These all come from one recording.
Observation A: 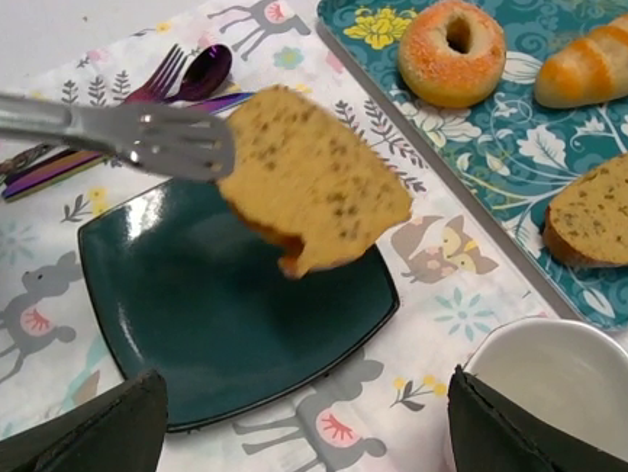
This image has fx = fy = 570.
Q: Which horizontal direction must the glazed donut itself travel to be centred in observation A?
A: Left.
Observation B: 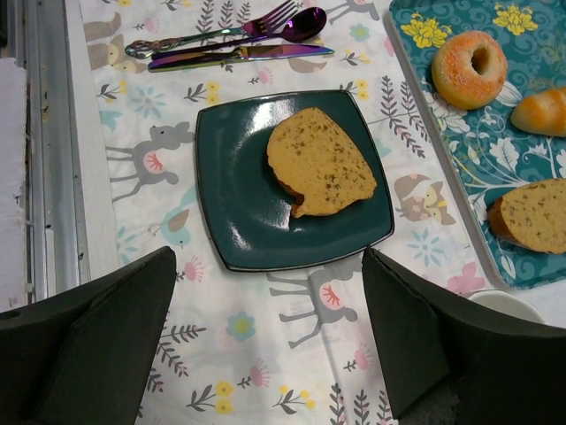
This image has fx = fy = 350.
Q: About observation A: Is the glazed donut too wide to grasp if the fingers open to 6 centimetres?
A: Yes.
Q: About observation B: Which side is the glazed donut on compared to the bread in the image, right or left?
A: Right.
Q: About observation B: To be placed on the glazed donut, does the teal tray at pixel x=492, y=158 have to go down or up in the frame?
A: Up.
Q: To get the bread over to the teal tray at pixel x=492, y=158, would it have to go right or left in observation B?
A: Right.
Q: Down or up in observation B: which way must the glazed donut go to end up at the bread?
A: Down.
